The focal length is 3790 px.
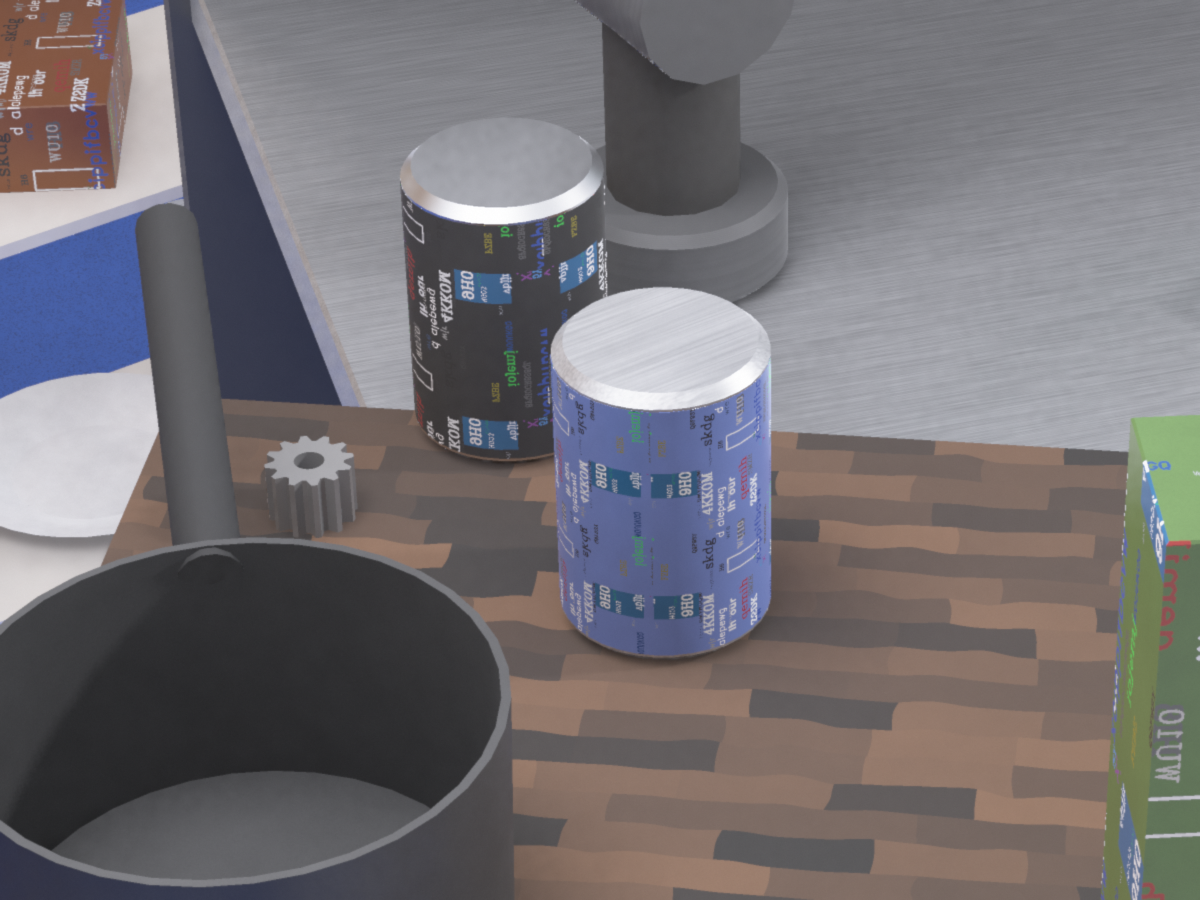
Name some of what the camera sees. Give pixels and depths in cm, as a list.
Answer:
- can [663,471]: 125.8 cm

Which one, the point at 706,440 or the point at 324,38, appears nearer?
the point at 706,440

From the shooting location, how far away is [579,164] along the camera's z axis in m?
1.371

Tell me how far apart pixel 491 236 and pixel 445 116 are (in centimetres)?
29.1

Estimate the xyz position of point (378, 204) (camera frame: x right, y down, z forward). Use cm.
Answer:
(-9.2, -10.2, 157.0)

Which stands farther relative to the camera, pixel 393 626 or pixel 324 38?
pixel 324 38

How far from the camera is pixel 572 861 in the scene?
48.01 inches

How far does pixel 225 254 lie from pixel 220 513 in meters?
0.635

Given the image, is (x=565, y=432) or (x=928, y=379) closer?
(x=565, y=432)

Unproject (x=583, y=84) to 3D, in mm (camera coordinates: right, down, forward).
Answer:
(-7, -159, 1651)

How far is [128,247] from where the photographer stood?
2.764 metres

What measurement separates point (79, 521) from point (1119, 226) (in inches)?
42.15

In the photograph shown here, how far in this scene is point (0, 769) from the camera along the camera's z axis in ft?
3.885

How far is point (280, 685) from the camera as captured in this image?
1.236 m

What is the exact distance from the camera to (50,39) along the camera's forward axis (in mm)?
2331

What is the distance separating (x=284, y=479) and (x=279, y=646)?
0.147 m

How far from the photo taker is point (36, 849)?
108.4cm

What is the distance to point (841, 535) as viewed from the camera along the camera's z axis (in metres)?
1.365
